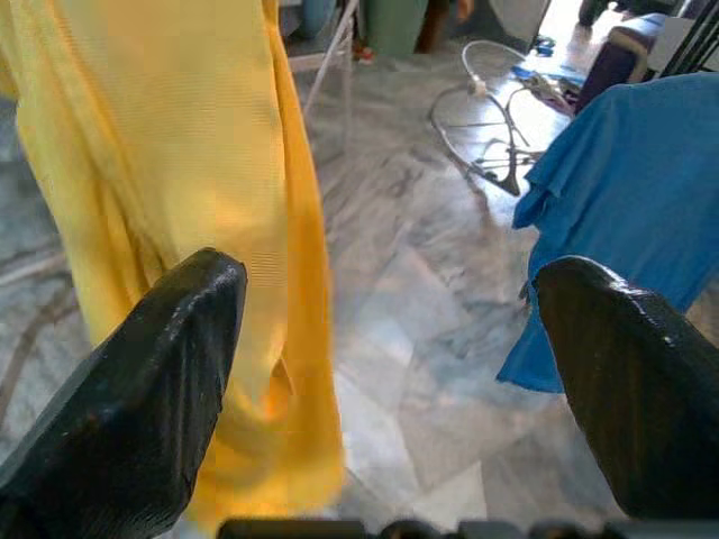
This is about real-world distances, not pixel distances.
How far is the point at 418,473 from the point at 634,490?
3.007 feet

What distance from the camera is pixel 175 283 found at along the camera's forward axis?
79 mm

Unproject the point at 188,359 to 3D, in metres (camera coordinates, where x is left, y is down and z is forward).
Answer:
(0.026, 0.015, 0.070)

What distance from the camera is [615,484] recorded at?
75 millimetres

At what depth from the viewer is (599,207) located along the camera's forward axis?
0.68 m

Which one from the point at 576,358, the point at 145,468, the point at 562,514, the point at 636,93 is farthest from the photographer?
the point at 562,514

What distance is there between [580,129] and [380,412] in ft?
2.20

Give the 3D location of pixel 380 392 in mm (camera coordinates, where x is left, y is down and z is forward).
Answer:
(-48, 284, 1010)

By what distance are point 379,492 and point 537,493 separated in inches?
12.58

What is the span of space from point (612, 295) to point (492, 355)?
1.12 m

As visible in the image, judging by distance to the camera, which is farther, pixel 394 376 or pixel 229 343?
pixel 394 376

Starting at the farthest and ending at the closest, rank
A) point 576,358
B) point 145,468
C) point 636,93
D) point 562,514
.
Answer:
1. point 562,514
2. point 636,93
3. point 576,358
4. point 145,468

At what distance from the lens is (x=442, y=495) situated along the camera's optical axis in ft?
2.88

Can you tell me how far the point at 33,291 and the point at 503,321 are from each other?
3.835 ft

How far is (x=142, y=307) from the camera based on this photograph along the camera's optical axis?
7.2 cm

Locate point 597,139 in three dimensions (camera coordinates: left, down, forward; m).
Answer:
(-0.323, -0.169, 0.612)

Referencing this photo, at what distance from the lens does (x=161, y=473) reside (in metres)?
0.06

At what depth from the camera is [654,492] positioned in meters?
0.07

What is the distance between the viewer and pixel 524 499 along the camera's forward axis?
88.9 cm

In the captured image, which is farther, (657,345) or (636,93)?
(636,93)

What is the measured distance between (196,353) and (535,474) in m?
1.03

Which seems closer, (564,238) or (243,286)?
(243,286)

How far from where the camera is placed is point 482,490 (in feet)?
2.93
